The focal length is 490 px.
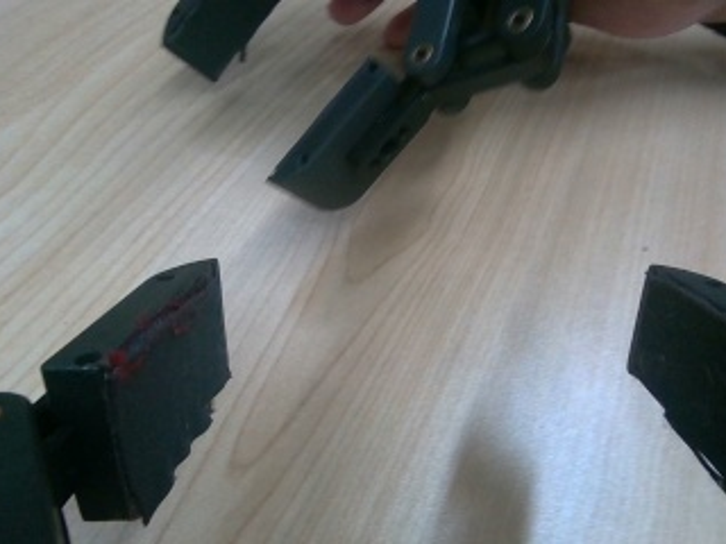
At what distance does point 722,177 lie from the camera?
7.18 inches

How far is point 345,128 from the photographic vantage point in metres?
0.118

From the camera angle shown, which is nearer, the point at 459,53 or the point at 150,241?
the point at 459,53

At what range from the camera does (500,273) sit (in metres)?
0.151

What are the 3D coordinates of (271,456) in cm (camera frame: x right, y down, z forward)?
(-2.2, 4.4, 11.7)

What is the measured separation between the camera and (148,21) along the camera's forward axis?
0.698 ft

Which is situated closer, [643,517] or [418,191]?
[643,517]

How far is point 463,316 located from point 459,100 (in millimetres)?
59

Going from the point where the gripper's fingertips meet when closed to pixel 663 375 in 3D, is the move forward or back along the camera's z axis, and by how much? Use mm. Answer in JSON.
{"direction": "back", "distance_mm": 27}

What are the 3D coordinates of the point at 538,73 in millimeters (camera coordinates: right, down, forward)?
(41, -46, 112)

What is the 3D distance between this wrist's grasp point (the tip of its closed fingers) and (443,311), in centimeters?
3.1

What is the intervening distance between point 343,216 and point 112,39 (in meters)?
0.131

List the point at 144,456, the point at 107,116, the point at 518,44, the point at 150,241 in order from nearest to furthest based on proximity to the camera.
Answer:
the point at 144,456, the point at 518,44, the point at 150,241, the point at 107,116

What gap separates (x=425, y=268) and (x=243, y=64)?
0.118 meters

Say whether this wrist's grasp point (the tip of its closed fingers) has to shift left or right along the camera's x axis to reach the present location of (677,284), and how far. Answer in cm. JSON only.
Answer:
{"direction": "right", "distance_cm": 4.0}

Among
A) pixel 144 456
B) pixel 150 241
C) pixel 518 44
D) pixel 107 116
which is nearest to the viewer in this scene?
pixel 144 456

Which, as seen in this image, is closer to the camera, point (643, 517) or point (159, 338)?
point (159, 338)

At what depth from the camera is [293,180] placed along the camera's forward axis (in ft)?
0.401

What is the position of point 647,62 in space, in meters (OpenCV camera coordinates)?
(0.133, -0.098, 0.223)

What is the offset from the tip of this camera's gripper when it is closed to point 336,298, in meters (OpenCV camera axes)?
(-0.022, 0.000, 0.030)

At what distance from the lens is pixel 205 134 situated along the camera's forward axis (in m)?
0.177

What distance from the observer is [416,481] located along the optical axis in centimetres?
11.6

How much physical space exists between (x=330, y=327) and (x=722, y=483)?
9.3cm

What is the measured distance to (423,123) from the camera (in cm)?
12.5

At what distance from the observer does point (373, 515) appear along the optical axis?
111 mm

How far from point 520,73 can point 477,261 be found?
0.060 metres

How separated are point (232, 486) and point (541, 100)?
181 mm
